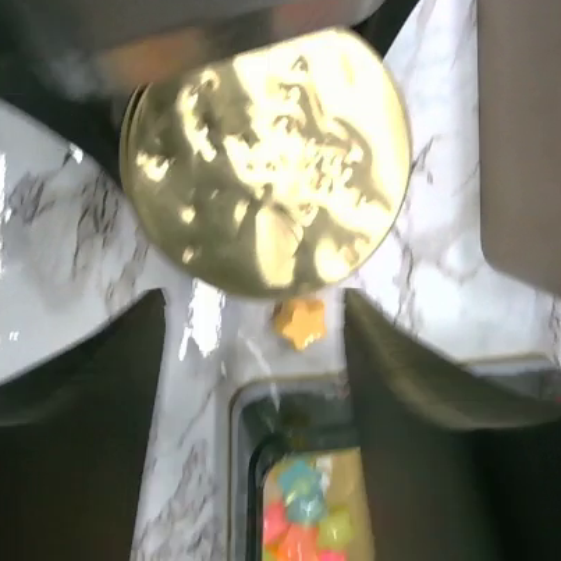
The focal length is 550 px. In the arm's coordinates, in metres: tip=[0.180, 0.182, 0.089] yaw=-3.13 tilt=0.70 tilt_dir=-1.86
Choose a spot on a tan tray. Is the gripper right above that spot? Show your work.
Tan tray: pixel (529, 102)
Where the gripper would land: (246, 291)
Gap right in the picture ≈ 0.120 m
Gap up in the picture ≈ 0.054 m
Picture right, in the arm's axes = (cos(yaw), sin(yaw)) = (cos(-3.13), sin(-3.13)) = (-1.000, -0.012)
Picture up, in the arm's axes = (-sin(yaw), cos(yaw)) = (0.012, -1.000)
Move = gap right · picture right + gap up · picture up = 0.120 · (-1.000, -0.012) + 0.054 · (0.012, -1.000) = (-0.119, -0.055) m
Target = tip + move = (0.180, 0.182) + (-0.119, -0.055) = (0.061, 0.127) m
Distance to move = √((-0.119)² + (-0.055)²) = 0.131 m
Lined up (within 0.02 m)? 0.131 ≥ 0.02, so no
